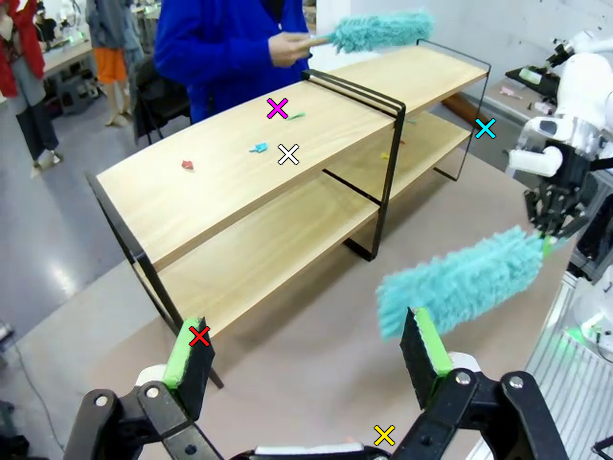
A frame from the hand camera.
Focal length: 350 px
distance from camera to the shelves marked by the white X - 423 mm
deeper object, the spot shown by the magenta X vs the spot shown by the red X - the spot shown by the magenta X
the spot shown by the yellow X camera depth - 496 mm
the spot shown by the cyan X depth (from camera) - 2892 mm
